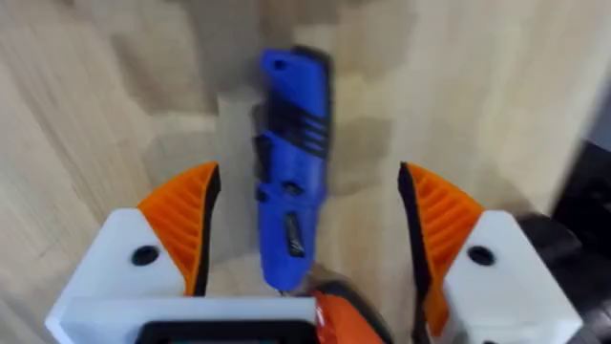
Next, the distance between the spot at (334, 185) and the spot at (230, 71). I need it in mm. About 132 mm, straight-line.
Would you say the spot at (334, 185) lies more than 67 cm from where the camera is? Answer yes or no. no
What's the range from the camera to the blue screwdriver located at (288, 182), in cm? Maybe 23.4 cm.
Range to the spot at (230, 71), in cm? 22.1 cm from the camera.
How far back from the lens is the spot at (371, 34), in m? 0.233 m, roughly.
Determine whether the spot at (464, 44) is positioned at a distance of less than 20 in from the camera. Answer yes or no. yes
